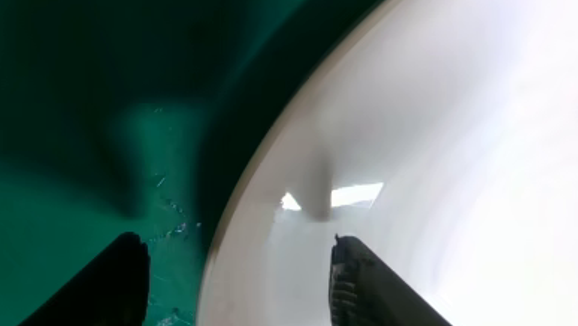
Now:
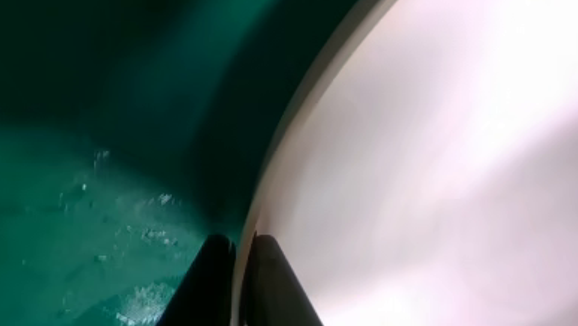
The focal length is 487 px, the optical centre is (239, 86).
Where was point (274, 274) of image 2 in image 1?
on the gripper
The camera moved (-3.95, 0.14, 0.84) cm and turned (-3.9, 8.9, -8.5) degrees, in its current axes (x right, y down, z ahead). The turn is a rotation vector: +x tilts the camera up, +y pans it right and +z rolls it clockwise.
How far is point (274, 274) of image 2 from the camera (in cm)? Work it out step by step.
Match in image 1: it moves with the camera, so can't triangulate
Depth ≈ 7.5 cm
